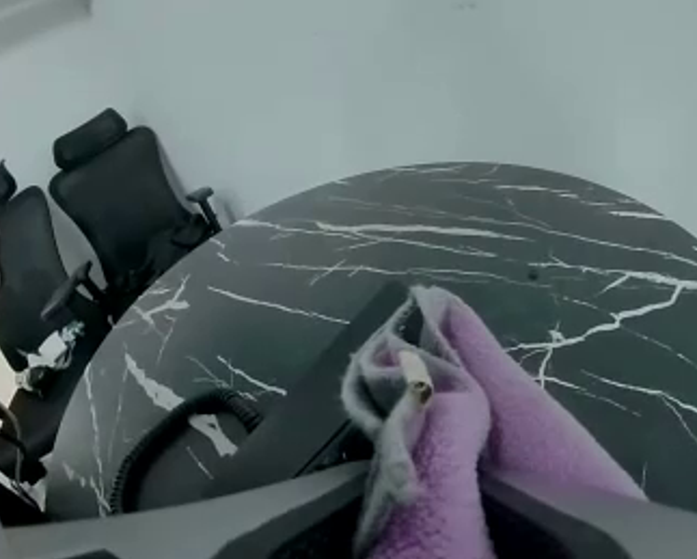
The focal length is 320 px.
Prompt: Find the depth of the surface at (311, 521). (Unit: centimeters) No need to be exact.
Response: around 7 centimeters

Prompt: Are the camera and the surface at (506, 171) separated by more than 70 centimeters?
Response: no

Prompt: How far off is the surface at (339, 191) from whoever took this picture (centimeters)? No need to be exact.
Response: around 60 centimeters

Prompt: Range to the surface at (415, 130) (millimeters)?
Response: around 718 millimeters

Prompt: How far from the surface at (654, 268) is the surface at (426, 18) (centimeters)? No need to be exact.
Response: around 64 centimeters

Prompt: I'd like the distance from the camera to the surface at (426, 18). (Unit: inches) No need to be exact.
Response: around 22 inches

